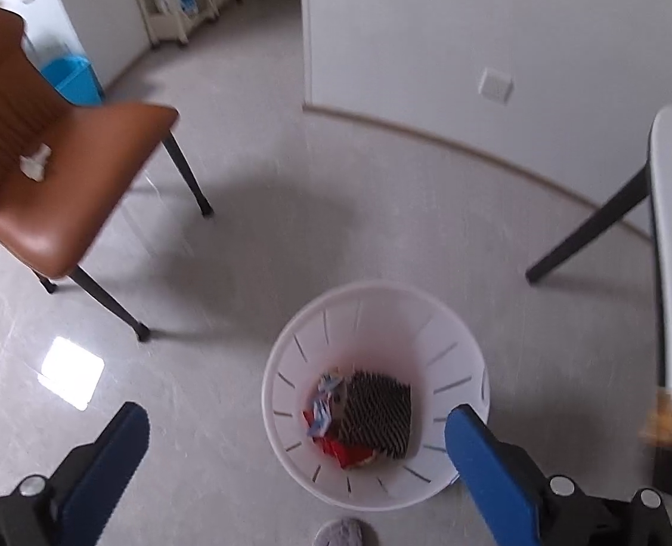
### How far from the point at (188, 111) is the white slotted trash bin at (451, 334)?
About 1.398 m

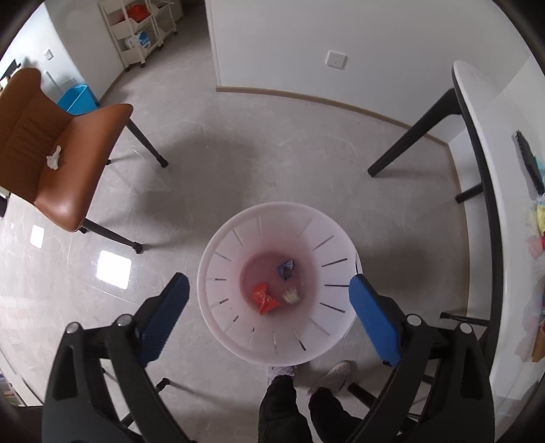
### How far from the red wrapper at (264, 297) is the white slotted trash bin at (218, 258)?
About 0.220 m

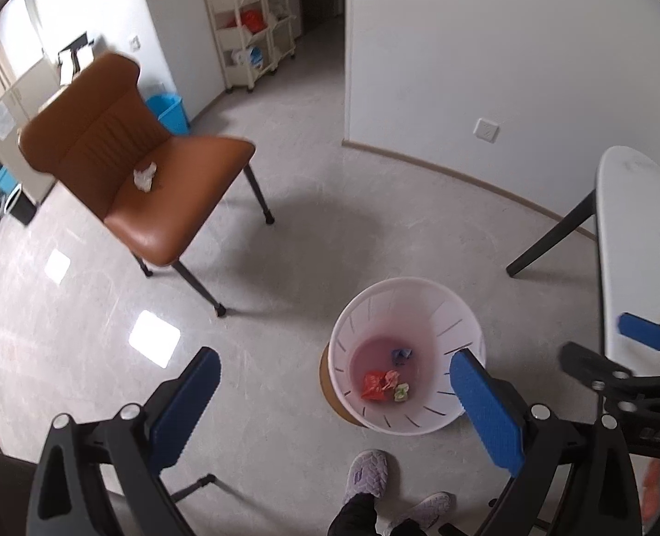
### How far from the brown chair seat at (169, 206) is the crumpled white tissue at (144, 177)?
About 0.166 m

